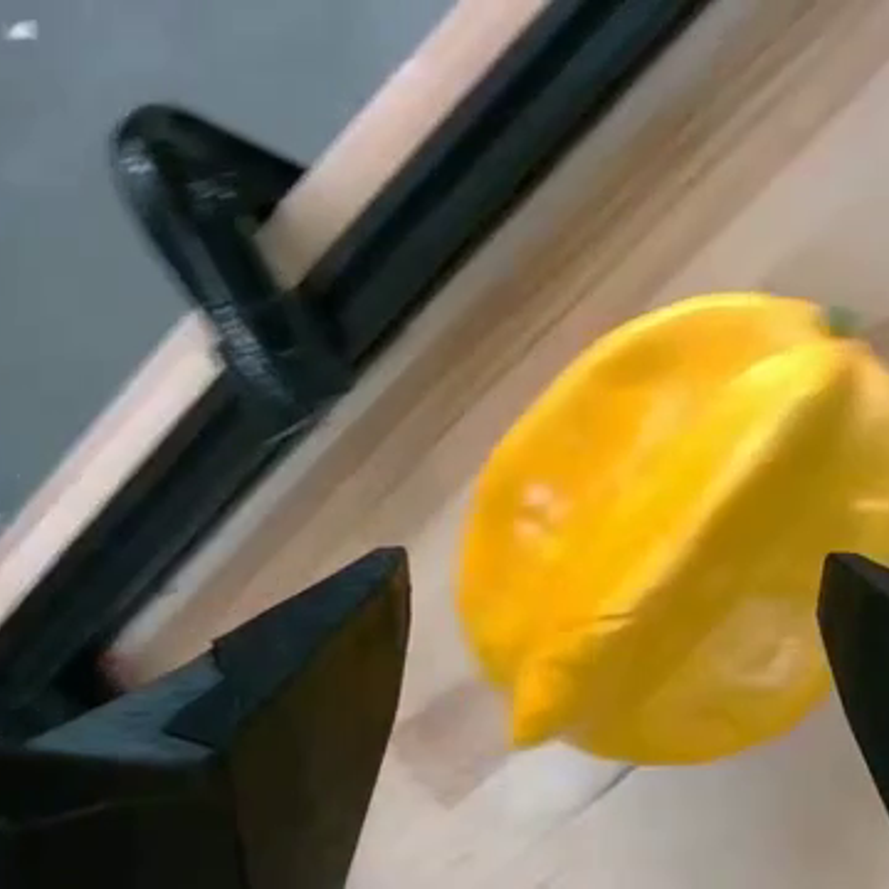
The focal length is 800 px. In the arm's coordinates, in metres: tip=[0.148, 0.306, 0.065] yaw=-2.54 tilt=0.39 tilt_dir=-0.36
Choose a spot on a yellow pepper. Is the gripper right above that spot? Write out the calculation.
Yellow pepper: pixel (705, 465)
Going straight down, the gripper lands at: (656, 555)
Offset right in the image: about 0.009 m
Offset up in the image: about 0.016 m
Image right, in the arm's axes = (cos(yaw), sin(yaw)) = (cos(-2.54), sin(-2.54)) = (-0.824, -0.566)
Image up, in the arm's axes = (-sin(yaw), cos(yaw)) = (0.566, -0.824)
Move = offset right * image right + offset up * image up = 0.009 * (-0.824, -0.566) + 0.016 * (0.566, -0.824) = (0.002, -0.018) m
New position = tip + move = (0.148, 0.306) + (0.002, -0.018) = (0.150, 0.288) m
Length of the move = sqrt(0.002^2 + (-0.018)^2) = 0.018 m
Lined up (within 0.02 m)? 0.018 < 0.02, so yes
